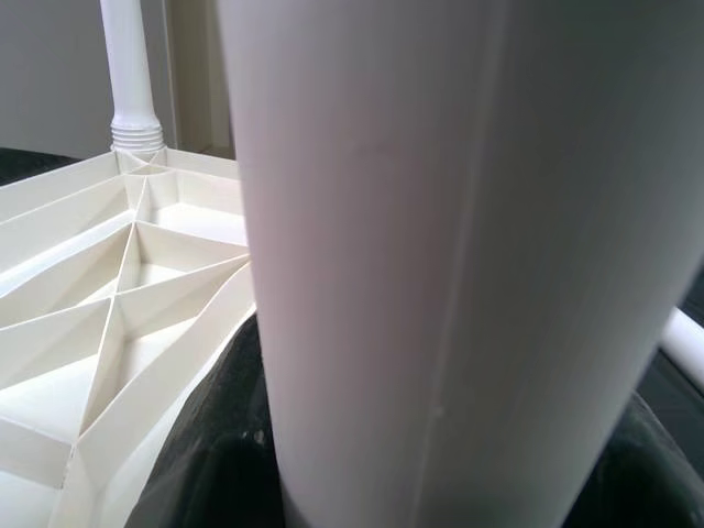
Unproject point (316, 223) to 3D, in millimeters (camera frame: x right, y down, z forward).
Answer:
(-4, -4, 50)

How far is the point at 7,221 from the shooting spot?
0.954ft

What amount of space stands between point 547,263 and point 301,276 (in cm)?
2.7

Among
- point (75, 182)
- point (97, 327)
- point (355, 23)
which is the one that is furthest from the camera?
point (75, 182)

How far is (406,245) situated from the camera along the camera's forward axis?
0.05 metres

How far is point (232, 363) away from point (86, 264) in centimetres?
24.3

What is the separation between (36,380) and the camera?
0.19 metres

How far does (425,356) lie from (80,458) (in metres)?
0.16

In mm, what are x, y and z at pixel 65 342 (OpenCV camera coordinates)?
(-135, 40, 207)

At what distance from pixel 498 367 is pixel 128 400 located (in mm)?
175

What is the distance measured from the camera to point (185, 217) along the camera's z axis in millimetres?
358

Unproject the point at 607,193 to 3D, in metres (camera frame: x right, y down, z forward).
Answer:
(0.025, -0.006, 0.043)

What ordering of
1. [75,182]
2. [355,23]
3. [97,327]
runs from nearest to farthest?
[355,23], [97,327], [75,182]

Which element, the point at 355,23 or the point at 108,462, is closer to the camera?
the point at 355,23

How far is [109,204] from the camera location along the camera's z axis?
351 mm

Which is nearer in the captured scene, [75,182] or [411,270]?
[411,270]

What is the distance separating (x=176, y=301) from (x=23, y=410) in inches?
3.46

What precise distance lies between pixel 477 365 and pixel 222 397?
3.6 centimetres

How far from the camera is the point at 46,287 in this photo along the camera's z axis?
245 mm

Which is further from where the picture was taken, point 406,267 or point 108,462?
point 108,462

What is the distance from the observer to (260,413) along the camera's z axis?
0.06 meters

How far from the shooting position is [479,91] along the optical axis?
0.04 m

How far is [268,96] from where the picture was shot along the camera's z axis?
0.158ft
